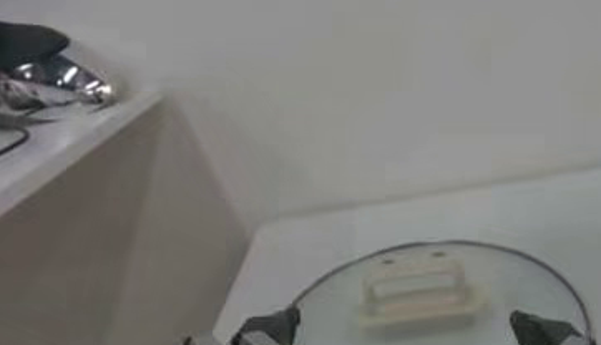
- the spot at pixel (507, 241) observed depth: 55.7 cm.
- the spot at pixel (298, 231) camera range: 69.7 cm.
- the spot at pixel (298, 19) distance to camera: 65.1 cm.
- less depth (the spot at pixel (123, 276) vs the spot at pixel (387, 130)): The spot at pixel (387, 130).
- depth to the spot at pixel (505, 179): 67.7 cm.
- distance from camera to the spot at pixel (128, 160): 75.6 cm.
